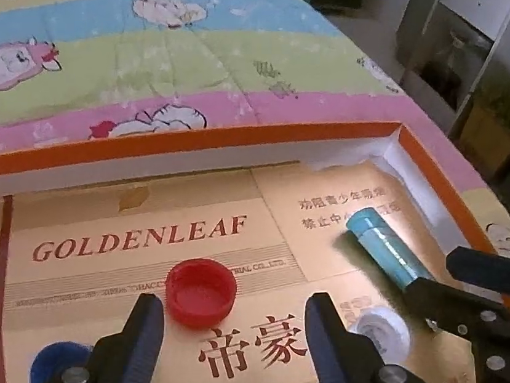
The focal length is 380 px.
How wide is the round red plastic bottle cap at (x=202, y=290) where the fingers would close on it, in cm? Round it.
3 cm, roughly.
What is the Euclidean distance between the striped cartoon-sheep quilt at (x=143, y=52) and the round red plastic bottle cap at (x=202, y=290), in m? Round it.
roughly 0.24 m
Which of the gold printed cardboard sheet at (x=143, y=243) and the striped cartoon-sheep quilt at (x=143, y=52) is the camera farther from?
My answer is the striped cartoon-sheep quilt.
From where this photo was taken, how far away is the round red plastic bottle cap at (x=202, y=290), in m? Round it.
I'd estimate 0.16 m.
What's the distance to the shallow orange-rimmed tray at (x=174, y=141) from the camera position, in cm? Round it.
About 20 cm from the camera.
